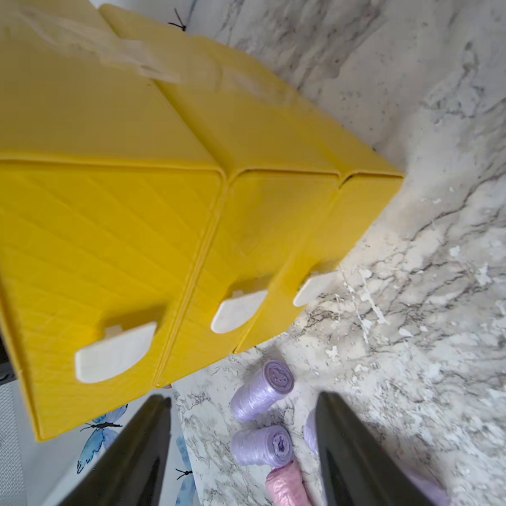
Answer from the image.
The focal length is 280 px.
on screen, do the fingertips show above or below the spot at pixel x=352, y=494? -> In the image, the fingertips are above the spot at pixel x=352, y=494.
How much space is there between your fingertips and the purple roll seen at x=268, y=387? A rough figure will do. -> 220 millimeters, roughly.
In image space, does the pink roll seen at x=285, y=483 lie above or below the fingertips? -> The pink roll seen at x=285, y=483 appears below the fingertips in the photo.
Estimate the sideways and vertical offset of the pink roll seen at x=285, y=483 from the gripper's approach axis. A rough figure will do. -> It's 53 millimeters right and 263 millimeters down in the gripper's frame.
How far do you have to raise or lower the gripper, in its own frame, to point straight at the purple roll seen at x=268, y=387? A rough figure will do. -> The gripper should go 163 millimeters down.
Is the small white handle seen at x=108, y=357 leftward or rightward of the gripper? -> Left.
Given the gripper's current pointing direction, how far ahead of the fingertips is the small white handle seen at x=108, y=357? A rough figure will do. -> Close to 33 millimeters.
